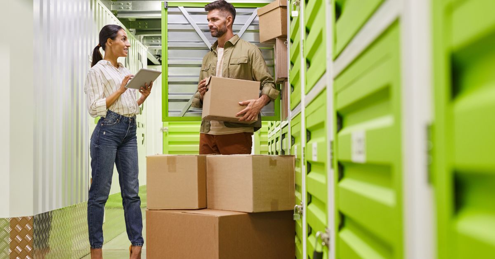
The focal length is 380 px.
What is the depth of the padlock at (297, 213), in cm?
204.3
